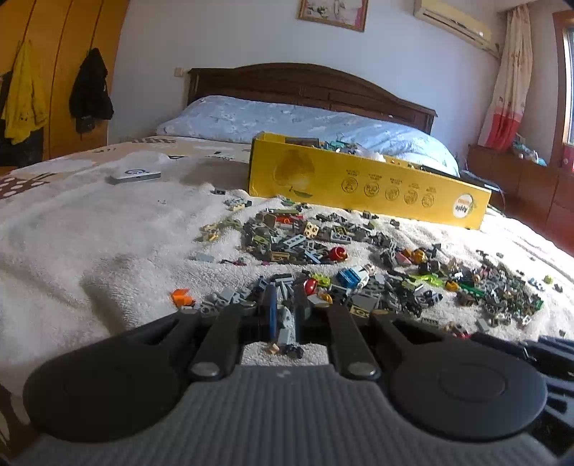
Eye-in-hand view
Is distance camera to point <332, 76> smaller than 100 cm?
no
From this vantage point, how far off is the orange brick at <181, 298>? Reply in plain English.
By my estimate, the orange brick at <181, 298> is 16 cm from the camera.
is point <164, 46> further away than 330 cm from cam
no
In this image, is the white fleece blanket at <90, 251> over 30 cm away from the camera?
no
